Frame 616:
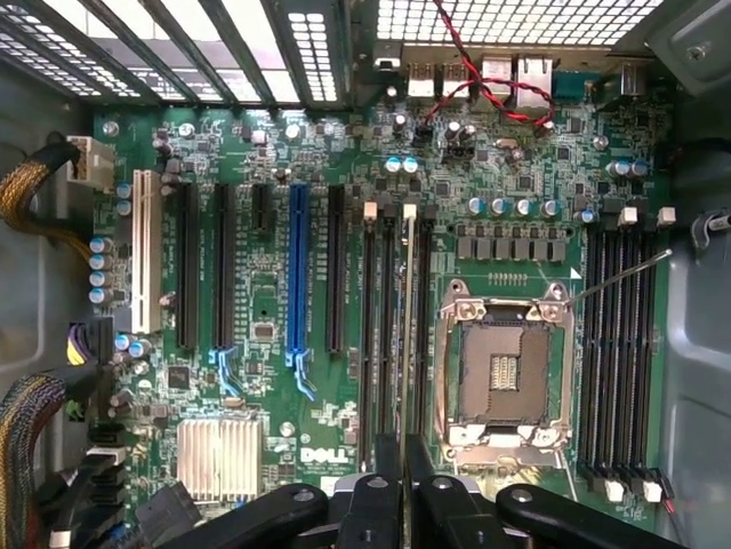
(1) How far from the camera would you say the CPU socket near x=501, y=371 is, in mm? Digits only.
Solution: 252
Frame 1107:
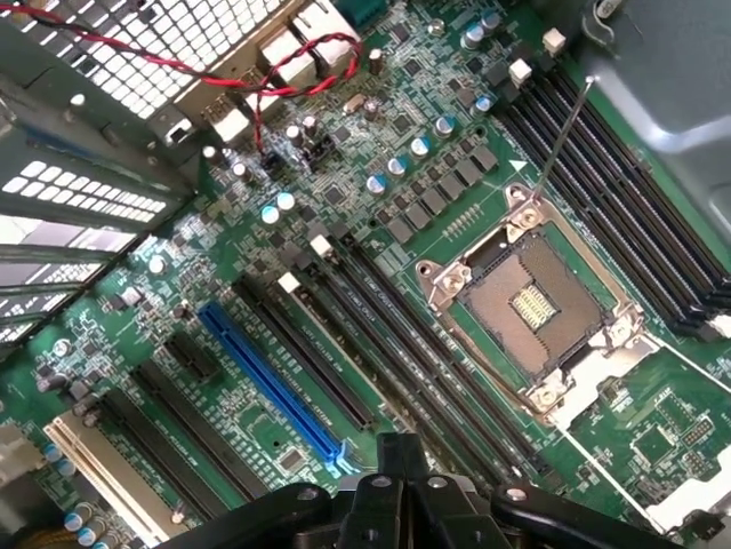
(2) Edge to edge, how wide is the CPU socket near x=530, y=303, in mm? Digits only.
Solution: 79
